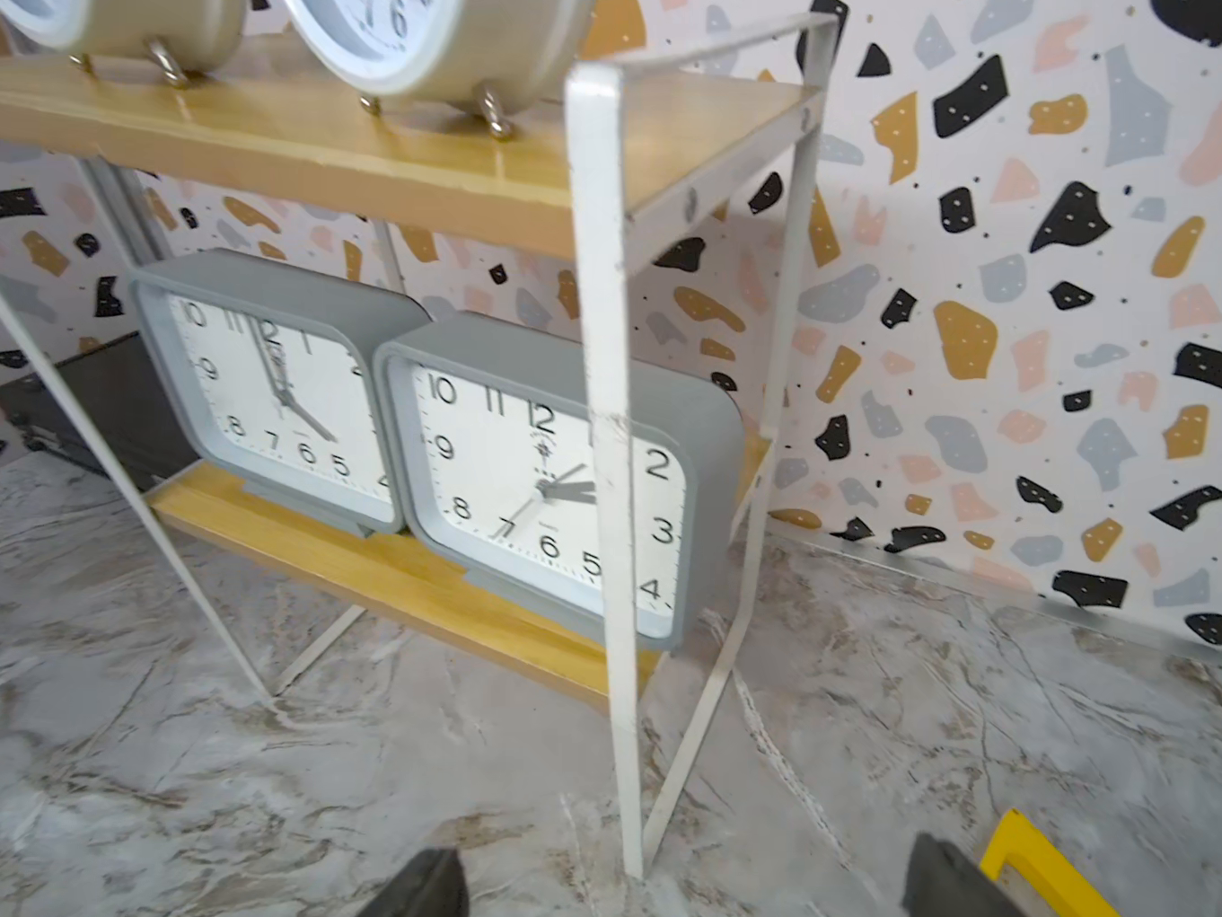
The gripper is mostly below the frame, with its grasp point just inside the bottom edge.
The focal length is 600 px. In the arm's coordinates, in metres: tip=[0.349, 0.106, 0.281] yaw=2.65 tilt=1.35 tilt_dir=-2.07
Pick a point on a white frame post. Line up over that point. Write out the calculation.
White frame post: at (607, 229)
Going straight down, the gripper lands: below the image
Gap right in the image ≈ -0.021 m
Gap up in the image ≈ 0.095 m
Image right, in the arm's axes = (cos(yaw), sin(yaw)) = (cos(2.65), sin(2.65)) = (-0.882, 0.472)
Image up, in the arm's axes = (-sin(yaw), cos(yaw)) = (-0.472, -0.882)
Move = gap right * image right + gap up * image up = -0.021 * (-0.882, 0.472) + 0.095 * (-0.472, -0.882) = (-0.026, -0.094) m
New position = tip + move = (0.349, 0.106) + (-0.026, -0.094) = (0.323, 0.012) m
Distance to move = sqrt((-0.026)^2 + (-0.094)^2) = 0.098 m
Lined up already (within 0.02 m)? 0.098 >= 0.02, so no
